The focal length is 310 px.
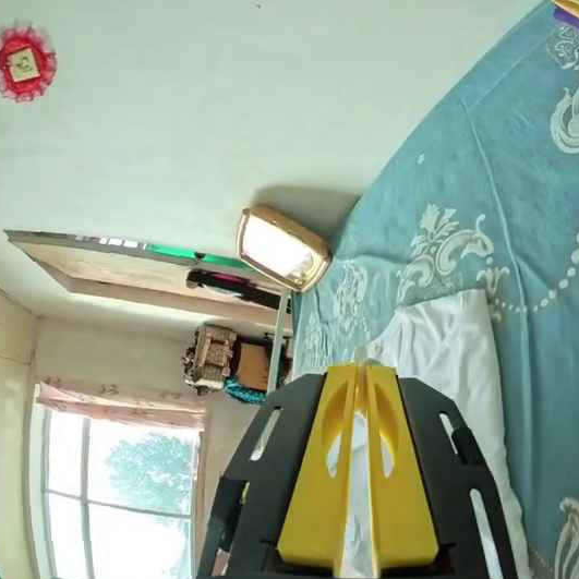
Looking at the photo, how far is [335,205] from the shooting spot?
112.9 cm

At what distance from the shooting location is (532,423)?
0.744ft

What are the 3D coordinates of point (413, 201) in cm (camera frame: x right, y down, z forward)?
(26.3, -20.8, 64.3)

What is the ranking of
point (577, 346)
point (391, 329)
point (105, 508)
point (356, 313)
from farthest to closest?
point (105, 508) → point (356, 313) → point (391, 329) → point (577, 346)

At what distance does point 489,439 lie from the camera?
0.269m

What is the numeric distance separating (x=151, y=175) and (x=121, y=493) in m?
3.948

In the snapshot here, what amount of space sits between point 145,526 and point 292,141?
4481 mm

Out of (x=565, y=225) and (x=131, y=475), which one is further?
(x=131, y=475)

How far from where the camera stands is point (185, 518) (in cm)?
317.4

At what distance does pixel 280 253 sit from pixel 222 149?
0.515 m

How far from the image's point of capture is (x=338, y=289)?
104.7 centimetres

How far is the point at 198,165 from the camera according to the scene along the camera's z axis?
1043mm

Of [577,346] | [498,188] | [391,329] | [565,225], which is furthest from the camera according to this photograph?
[391,329]

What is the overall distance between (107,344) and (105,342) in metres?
0.034

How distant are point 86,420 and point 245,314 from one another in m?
2.690

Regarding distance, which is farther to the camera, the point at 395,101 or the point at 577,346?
the point at 395,101

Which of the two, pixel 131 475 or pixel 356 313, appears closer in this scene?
pixel 356 313

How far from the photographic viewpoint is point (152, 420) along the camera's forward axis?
324.5cm

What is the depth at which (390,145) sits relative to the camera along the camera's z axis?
0.809 metres

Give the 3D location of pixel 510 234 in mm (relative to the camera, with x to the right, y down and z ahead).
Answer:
(287, -92, 343)

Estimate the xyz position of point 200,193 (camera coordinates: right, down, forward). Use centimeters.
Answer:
(-35.4, -38.2, 119.6)

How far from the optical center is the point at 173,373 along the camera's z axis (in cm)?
349.4

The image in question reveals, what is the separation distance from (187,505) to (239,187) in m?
3.894
